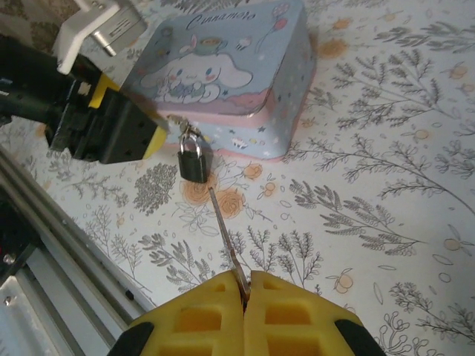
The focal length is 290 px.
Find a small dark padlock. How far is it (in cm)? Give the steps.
Position in the image: (191, 161)
Endpoints: (188, 132), (194, 182)
Size in the image = √((194 − 188)² + (182 − 132)²) = 50 px
True size ≈ 4.9 cm
Distance from the camera = focal length × true size ÷ size in the image = 290 × 4.9 ÷ 50 = 28.4 cm
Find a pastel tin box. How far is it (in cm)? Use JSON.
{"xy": [231, 70], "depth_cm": 24.3}
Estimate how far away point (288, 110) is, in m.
0.253
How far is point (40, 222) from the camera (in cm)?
37.8
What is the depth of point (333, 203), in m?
0.235
